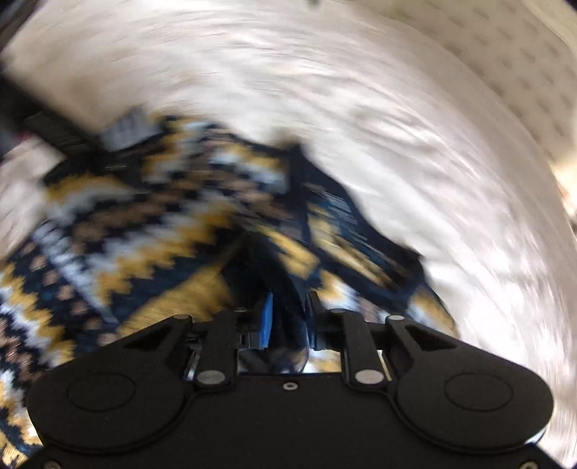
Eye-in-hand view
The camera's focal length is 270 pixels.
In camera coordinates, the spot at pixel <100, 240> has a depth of 154 millimetres.
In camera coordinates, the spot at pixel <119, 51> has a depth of 254 millimetres.
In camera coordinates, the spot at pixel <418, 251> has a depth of 272 millimetres.
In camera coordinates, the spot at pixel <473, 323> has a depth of 251 millimetres.
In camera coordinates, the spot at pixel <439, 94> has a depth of 683 millimetres.
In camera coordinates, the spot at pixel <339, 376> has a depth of 58 millimetres.
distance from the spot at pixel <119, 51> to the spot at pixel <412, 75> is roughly 772 millimetres
